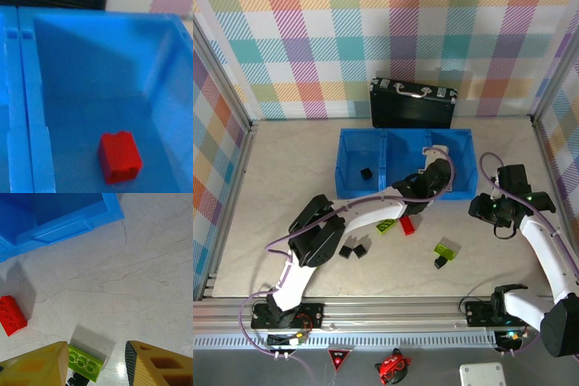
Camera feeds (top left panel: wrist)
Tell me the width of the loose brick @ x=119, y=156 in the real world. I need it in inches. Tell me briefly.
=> Edge to edge, the loose brick @ x=119, y=156 spans 1.5 inches.
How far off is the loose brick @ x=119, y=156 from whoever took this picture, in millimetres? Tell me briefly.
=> The distance between the lens and the loose brick @ x=119, y=156 is 244 millimetres.
